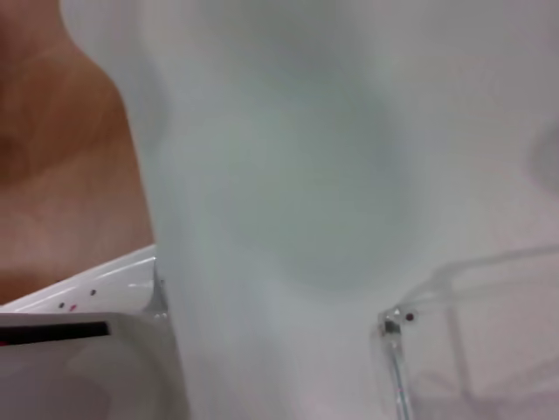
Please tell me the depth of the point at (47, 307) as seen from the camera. Depth: 76.8 cm.
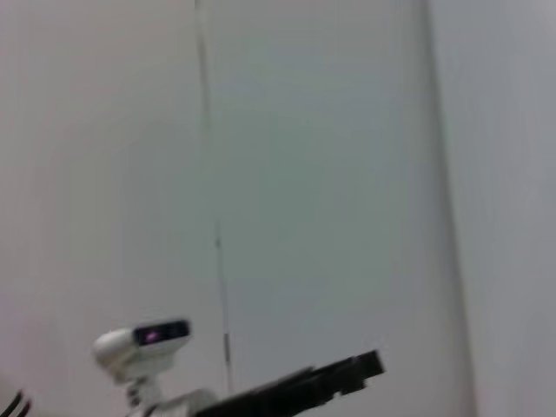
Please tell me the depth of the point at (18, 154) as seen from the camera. Depth: 71.2 cm.
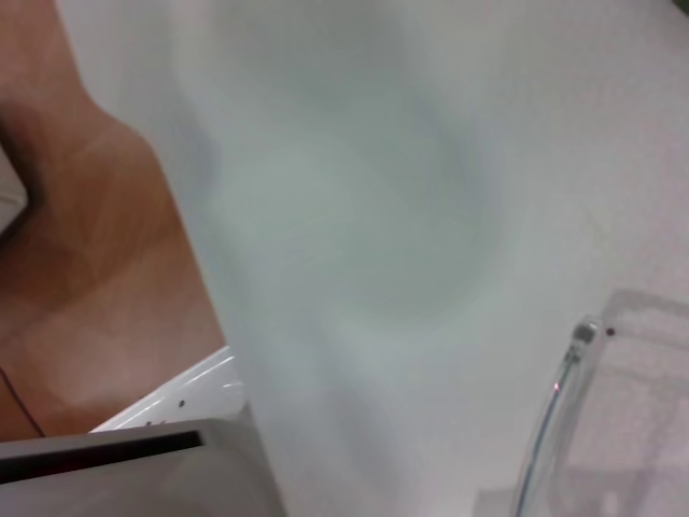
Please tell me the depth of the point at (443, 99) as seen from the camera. Depth: 26.1 cm.
